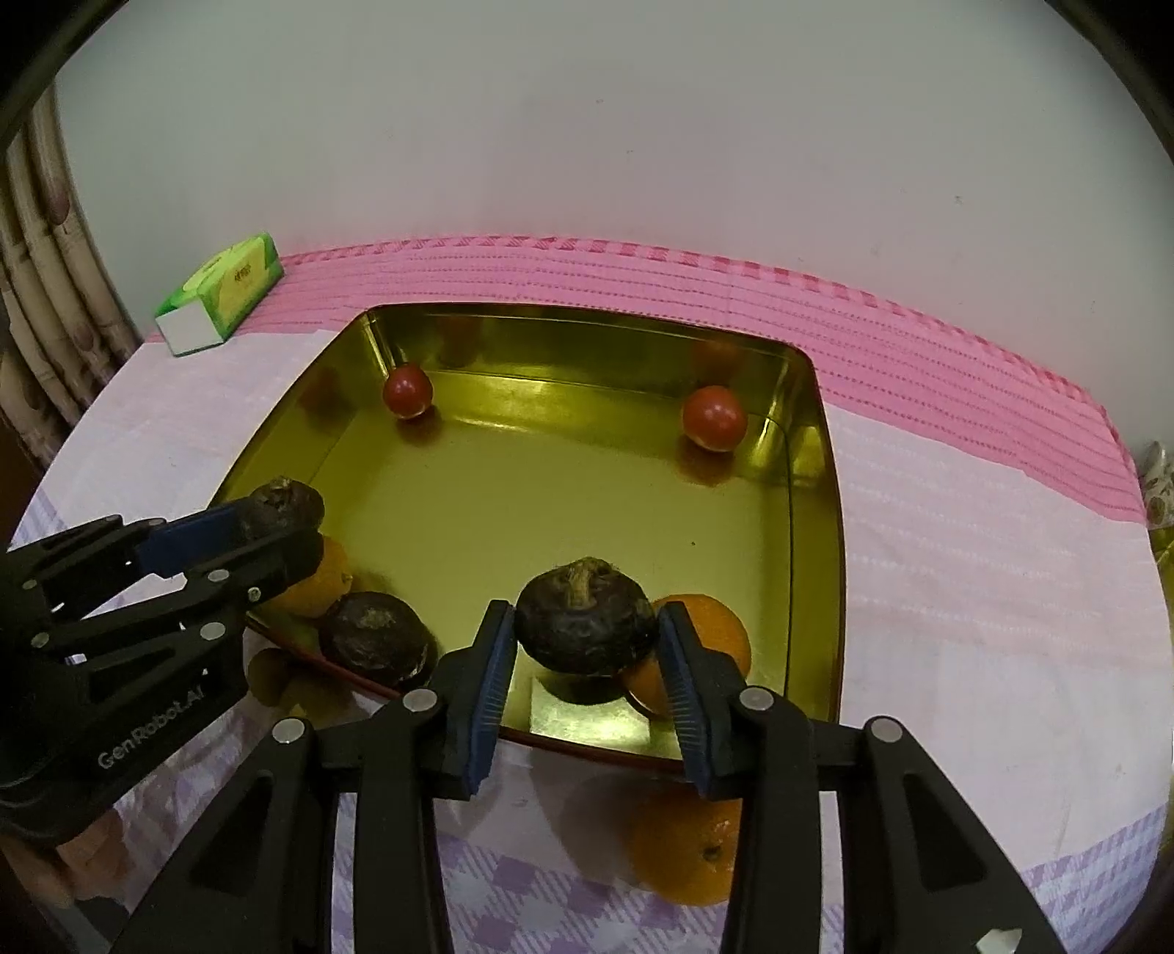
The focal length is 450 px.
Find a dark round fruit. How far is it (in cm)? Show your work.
Position in the image: (580, 617)
Endpoints: (523, 647), (645, 596)
Size in the image = sqrt((645 - 523)^2 + (647 - 596)^2) = 132 px
True size ≈ 3.4 cm
Depth = focal length * true size / size in the image = 450 * 3.4 / 132 = 11.6 cm
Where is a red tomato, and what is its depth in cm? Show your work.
Position in the image: (711, 415)
Endpoints: (687, 398), (741, 437)
Size in the image = sqrt((741 - 687)^2 + (437 - 398)^2) = 67 px
True size ≈ 3.0 cm
Depth = focal length * true size / size in the image = 450 * 3.0 / 67 = 20.1 cm
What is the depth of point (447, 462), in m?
0.214
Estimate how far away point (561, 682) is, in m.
0.153
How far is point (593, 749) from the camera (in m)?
0.097
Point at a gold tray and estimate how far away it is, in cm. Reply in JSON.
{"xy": [552, 455], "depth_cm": 21.3}
